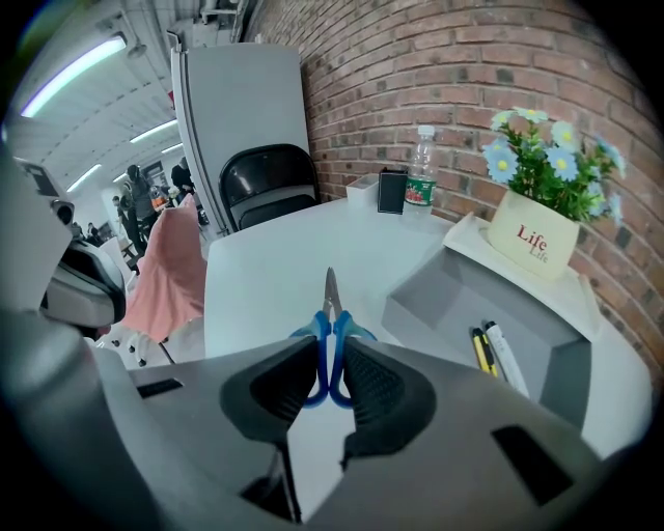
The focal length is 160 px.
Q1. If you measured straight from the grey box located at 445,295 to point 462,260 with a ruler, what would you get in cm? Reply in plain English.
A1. approx 5.3 cm

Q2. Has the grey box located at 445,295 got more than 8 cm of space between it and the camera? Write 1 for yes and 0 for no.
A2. 1

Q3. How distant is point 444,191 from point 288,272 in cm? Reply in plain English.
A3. roughly 46.9 cm

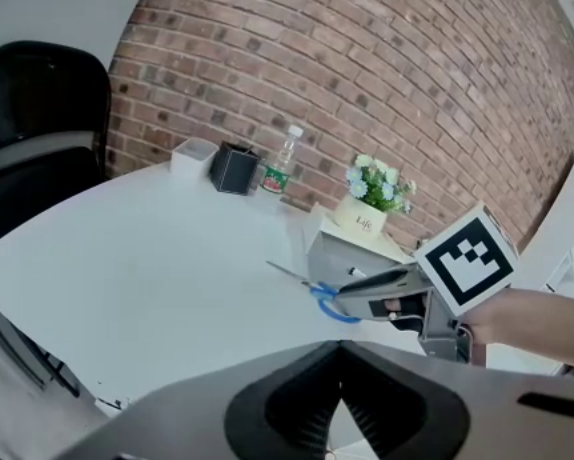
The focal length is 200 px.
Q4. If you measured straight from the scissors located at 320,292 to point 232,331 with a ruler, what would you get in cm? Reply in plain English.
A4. approx 11.9 cm

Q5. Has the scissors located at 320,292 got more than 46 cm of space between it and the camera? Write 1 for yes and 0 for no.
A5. 0

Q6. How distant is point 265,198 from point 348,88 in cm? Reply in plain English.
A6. roughly 41.9 cm

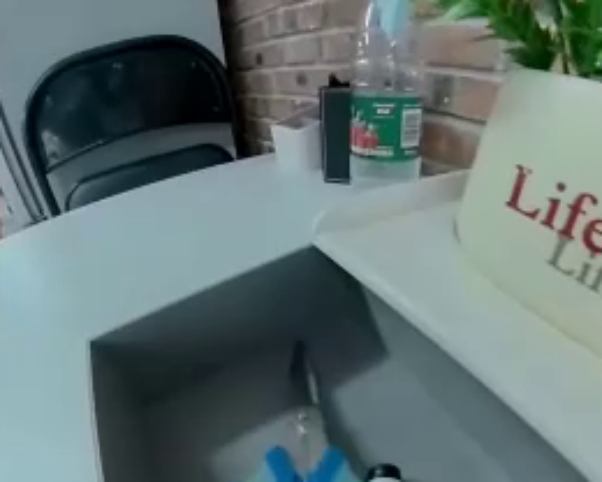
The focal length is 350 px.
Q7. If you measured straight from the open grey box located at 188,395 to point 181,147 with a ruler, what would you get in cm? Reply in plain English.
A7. approx 72.5 cm

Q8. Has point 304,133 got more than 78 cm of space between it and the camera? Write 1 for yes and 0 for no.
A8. 0

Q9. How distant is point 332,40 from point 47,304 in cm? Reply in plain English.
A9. roughly 56.8 cm

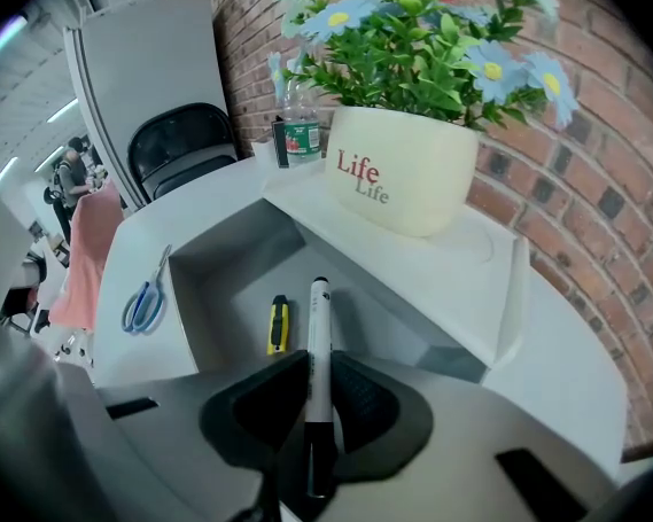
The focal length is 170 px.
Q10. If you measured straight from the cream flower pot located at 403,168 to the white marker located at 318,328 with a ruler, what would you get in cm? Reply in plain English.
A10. approx 11.5 cm

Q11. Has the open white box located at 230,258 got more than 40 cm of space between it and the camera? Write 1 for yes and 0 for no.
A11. 0

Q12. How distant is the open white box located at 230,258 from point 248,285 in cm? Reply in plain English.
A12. roughly 4.2 cm

